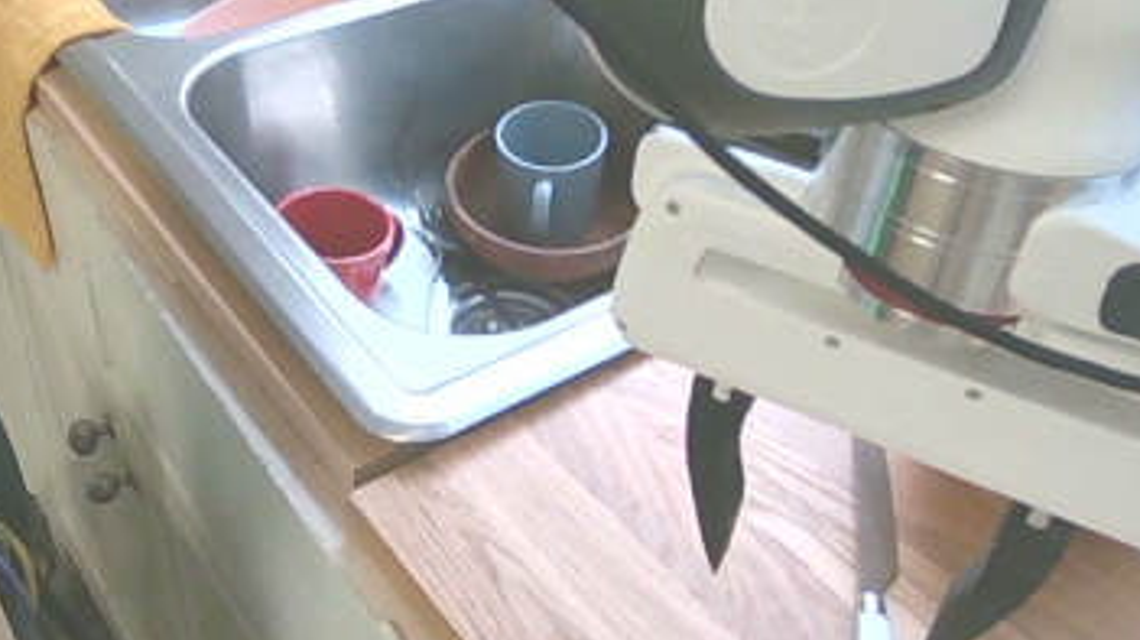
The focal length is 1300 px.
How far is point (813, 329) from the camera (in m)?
0.416
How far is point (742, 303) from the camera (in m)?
0.425
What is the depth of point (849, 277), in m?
0.395
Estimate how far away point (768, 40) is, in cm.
29.1
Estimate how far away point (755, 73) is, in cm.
29.5
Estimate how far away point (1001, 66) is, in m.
0.302
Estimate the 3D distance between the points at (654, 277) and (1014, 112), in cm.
14.2
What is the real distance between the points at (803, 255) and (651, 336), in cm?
6.9
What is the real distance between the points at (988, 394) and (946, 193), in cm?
8.5
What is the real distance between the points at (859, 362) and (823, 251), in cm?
4.0
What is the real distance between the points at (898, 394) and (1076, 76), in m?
0.129
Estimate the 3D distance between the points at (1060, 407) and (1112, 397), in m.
0.015
